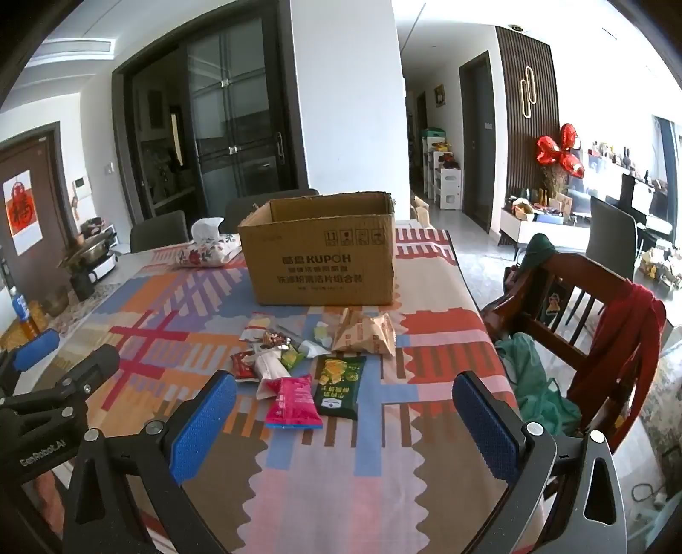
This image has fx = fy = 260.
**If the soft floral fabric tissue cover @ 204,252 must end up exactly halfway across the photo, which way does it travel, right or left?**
Right.

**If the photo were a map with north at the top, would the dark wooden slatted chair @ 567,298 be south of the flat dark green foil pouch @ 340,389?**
No.

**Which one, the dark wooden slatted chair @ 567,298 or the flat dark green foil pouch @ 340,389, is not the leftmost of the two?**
The dark wooden slatted chair.

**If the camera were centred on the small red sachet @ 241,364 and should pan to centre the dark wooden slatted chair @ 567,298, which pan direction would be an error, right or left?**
Left.

